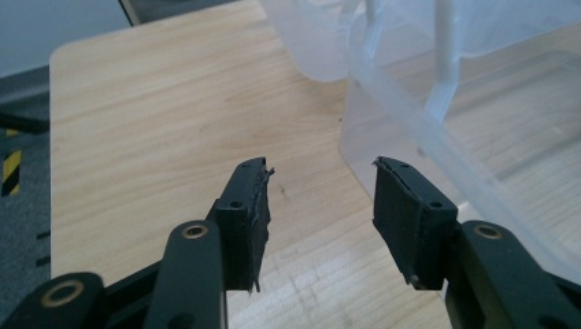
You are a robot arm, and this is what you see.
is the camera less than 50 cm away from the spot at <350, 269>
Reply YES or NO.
YES
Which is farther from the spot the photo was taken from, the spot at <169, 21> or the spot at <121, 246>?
spot at <169, 21>
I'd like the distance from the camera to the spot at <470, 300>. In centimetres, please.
6.5
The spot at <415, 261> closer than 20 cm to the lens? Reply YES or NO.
YES
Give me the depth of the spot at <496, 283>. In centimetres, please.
5.4
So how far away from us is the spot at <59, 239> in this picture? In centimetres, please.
21.4
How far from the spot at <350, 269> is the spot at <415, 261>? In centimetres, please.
13.2
